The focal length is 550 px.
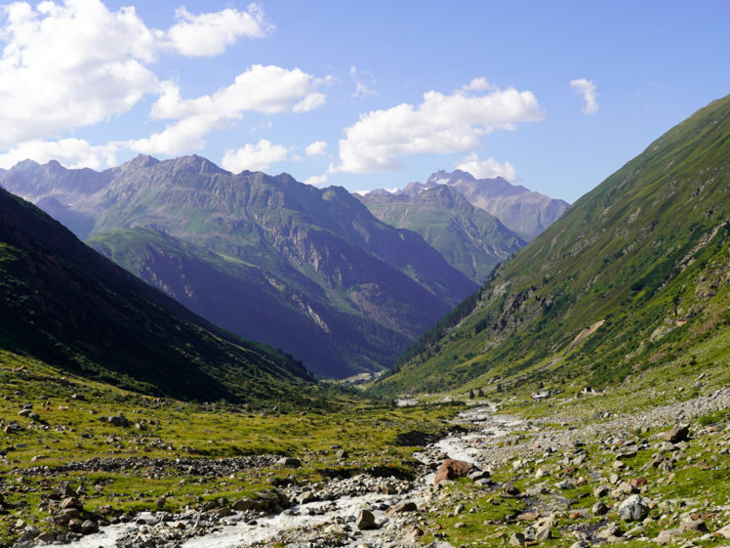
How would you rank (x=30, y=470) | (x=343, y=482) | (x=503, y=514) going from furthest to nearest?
(x=343, y=482)
(x=30, y=470)
(x=503, y=514)

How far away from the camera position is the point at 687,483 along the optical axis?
3233 cm

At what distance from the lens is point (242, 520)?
1821 inches

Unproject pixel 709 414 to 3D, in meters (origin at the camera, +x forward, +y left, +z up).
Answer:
(48.42, -27.81, -11.82)

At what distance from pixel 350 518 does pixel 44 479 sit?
29.2 meters

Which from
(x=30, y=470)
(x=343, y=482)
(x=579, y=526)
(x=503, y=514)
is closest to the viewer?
(x=579, y=526)

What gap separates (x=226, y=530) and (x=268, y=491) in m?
11.9

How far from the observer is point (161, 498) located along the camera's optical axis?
48.7 m

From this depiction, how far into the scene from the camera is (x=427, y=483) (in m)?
63.4

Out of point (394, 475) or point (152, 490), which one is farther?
point (394, 475)

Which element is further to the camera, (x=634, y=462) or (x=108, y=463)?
(x=108, y=463)

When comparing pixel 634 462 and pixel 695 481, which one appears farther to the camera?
pixel 634 462

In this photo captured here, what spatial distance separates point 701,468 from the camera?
34150mm

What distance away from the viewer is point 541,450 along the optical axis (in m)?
65.5

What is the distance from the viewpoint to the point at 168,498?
49.5 metres

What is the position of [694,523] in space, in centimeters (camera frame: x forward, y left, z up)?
(2518, -1407, -1092)

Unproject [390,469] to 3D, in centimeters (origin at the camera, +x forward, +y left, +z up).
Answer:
(7272, -313, -2622)

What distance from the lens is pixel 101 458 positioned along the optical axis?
5883 cm

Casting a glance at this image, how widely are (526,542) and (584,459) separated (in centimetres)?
2148

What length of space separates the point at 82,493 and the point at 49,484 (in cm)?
347

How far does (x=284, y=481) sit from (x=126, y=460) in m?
18.7

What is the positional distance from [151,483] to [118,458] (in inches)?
346

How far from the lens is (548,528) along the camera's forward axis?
31813 millimetres
